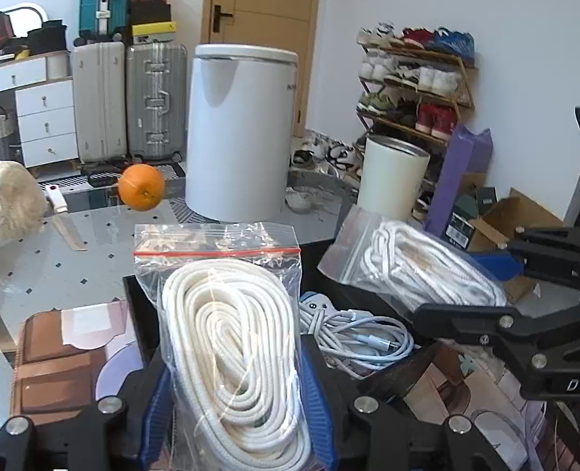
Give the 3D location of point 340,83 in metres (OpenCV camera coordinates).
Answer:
(0.415, -1.162, 2.280)

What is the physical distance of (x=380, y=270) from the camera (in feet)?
0.521

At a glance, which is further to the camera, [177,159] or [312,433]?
[177,159]

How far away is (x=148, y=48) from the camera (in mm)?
1438

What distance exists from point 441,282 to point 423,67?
5.298ft

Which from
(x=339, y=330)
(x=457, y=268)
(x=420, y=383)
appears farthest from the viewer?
(x=420, y=383)

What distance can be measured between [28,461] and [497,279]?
0.752ft

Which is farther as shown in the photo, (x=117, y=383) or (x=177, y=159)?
(x=177, y=159)

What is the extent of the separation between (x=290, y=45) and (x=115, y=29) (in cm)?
143.0

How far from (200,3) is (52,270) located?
7.564 feet

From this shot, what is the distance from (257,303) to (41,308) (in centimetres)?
23.7

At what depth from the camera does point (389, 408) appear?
7.7cm

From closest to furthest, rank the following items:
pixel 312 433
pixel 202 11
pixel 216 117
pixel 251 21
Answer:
pixel 312 433 → pixel 216 117 → pixel 202 11 → pixel 251 21

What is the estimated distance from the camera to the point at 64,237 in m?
0.325

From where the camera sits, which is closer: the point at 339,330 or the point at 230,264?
the point at 230,264

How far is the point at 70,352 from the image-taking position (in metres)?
0.195

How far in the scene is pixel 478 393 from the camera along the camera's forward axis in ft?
0.742

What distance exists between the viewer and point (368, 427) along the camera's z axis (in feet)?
0.229

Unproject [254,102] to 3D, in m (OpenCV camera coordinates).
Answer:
(-0.037, -0.154, 0.350)

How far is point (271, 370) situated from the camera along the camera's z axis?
10.5 cm

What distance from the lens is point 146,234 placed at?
0.141 metres

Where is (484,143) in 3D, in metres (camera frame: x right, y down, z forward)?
(0.951, -0.448, 1.311)

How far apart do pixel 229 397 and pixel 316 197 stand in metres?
0.459
